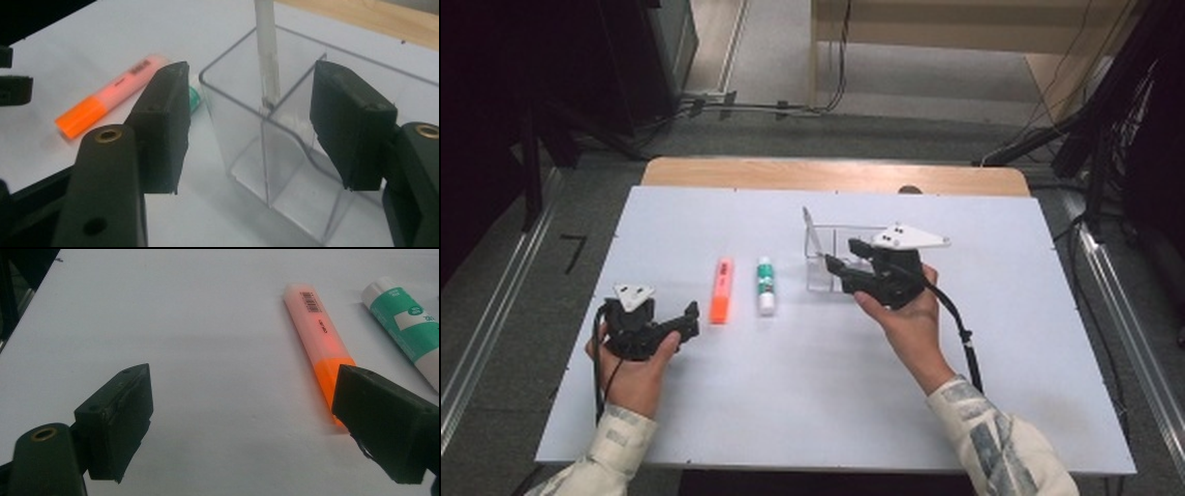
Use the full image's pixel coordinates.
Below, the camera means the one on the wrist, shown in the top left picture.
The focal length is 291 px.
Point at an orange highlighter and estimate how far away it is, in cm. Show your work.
Position in the image: (108, 98)
Endpoints: (61, 131), (164, 59)
Size in pixels = √((164 − 61)² + (131 − 59)²) = 126 px
Actual size ≈ 11.8 cm
Distance from the camera = focal length × actual size / size in pixels = 291 × 11.8 / 126 = 27.3 cm
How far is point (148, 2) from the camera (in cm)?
42.9
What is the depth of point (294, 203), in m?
0.167
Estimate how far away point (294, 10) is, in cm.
37.3
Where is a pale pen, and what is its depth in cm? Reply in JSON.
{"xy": [267, 47], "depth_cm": 17.1}
